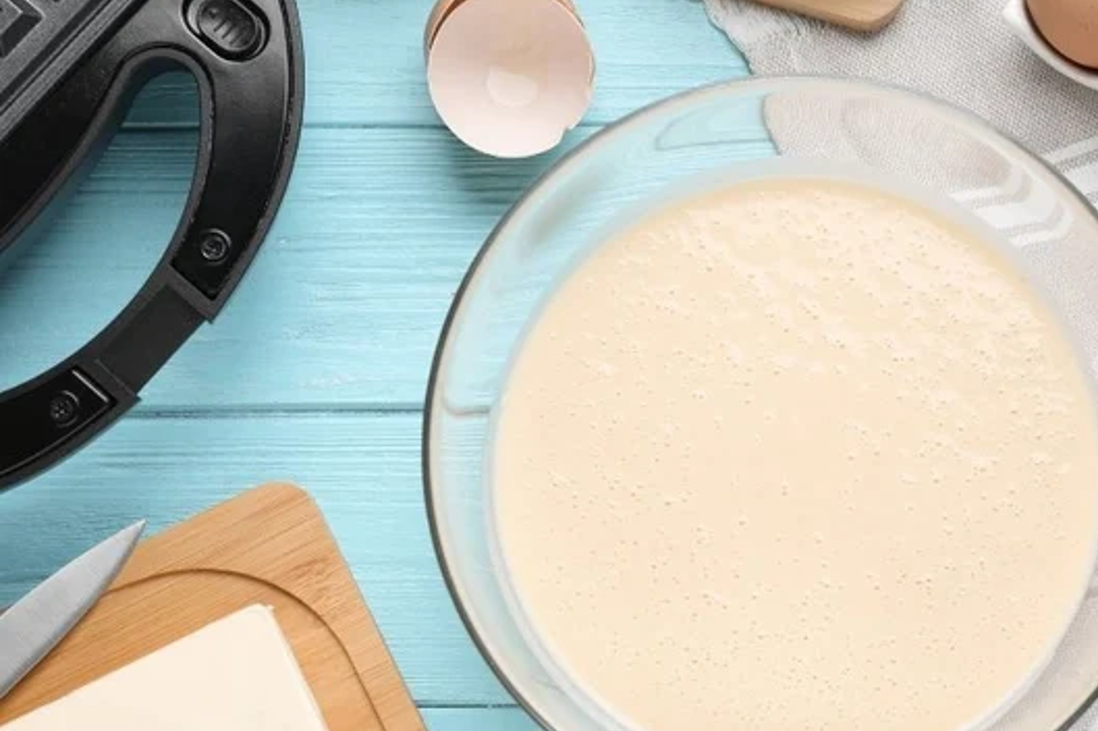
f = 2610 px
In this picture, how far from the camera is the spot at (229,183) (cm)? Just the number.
69.7
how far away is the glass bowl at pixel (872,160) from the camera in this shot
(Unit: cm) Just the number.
74.8
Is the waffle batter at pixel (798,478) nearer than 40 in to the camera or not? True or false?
true
